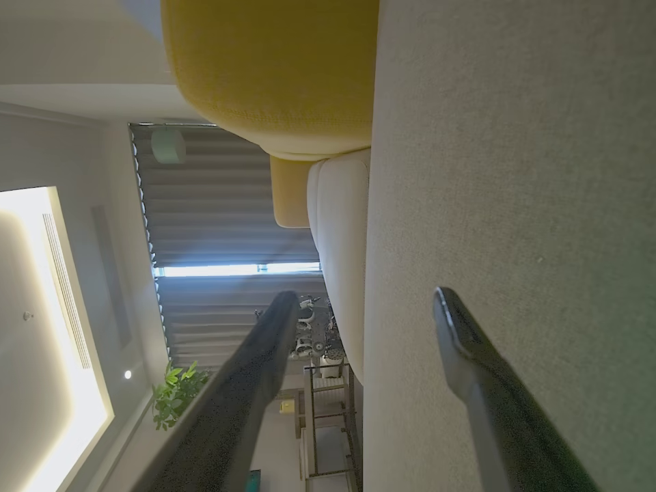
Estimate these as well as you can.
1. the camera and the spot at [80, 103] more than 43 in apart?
yes
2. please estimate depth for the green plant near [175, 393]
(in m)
3.413 m
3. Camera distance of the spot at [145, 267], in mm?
3886 mm
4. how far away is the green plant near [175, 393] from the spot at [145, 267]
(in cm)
140.7 cm
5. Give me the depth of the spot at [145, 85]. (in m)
1.770 m
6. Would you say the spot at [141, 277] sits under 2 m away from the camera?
no
